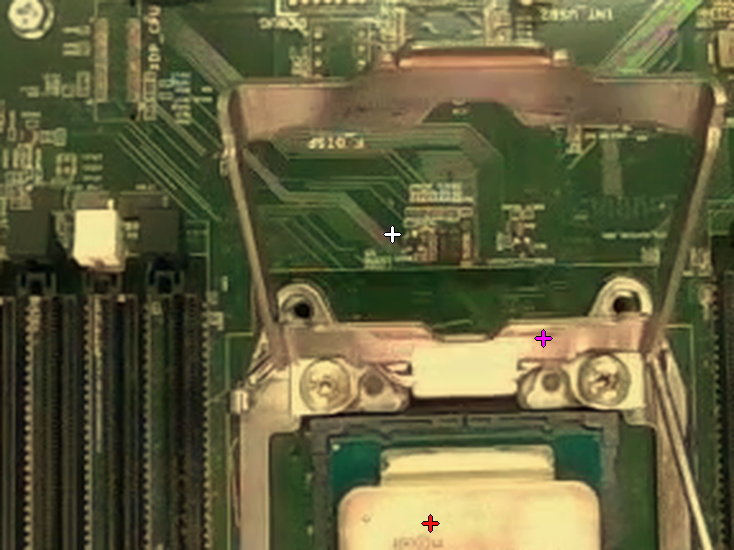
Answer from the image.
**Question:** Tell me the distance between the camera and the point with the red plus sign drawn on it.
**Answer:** approx. 0.165 m

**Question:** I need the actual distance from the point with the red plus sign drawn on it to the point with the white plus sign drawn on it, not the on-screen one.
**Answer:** approx. 0.048 m

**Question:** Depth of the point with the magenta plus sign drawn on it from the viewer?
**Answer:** approx. 0.170 m

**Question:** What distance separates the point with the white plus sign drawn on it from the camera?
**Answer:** approx. 0.176 m

